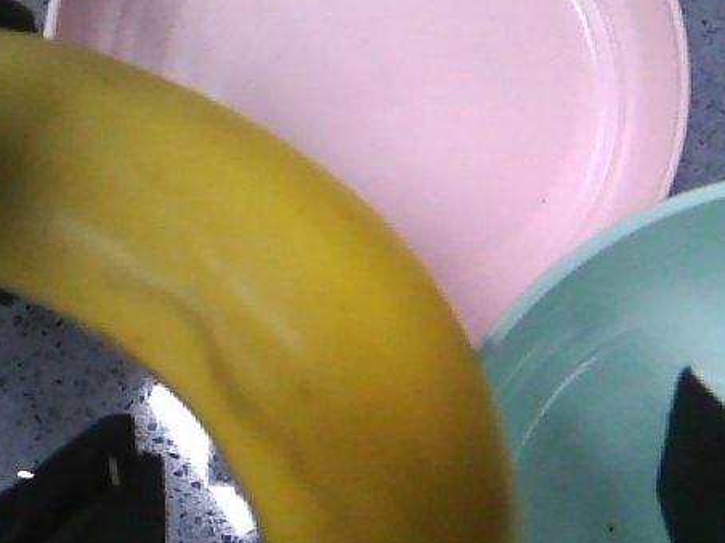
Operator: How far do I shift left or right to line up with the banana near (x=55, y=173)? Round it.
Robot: It comes to 5 centimetres left.
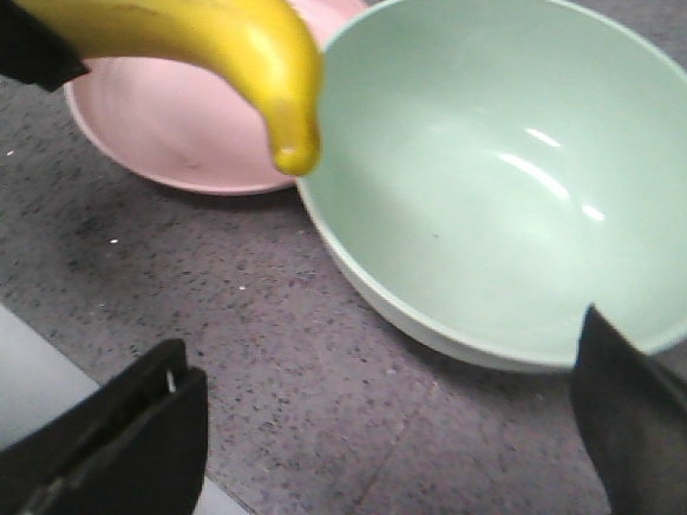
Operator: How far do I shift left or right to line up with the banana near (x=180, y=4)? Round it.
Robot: It comes to 7 centimetres left.
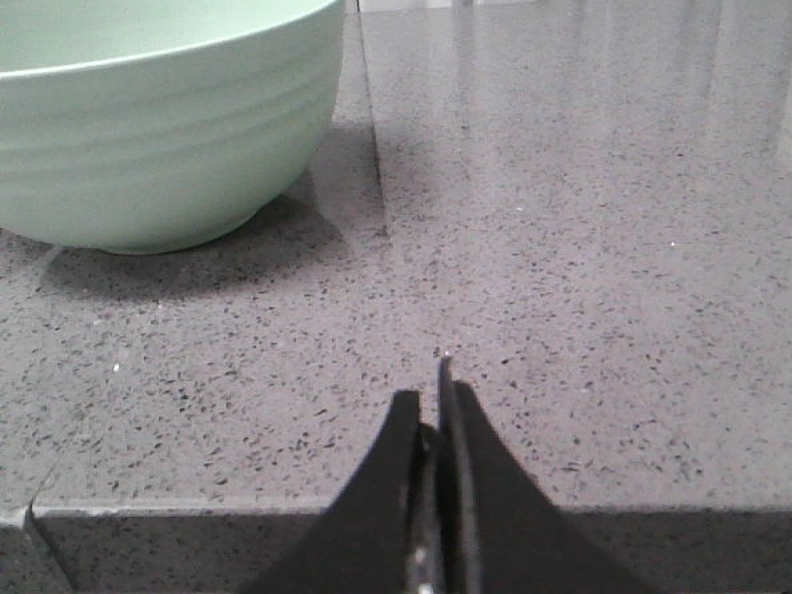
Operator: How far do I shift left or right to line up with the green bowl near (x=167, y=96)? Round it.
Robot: It comes to 9 centimetres left.
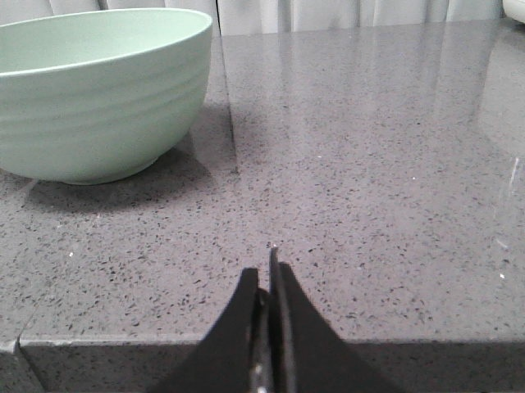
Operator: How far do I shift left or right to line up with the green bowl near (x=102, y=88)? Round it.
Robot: It comes to 9 centimetres left.
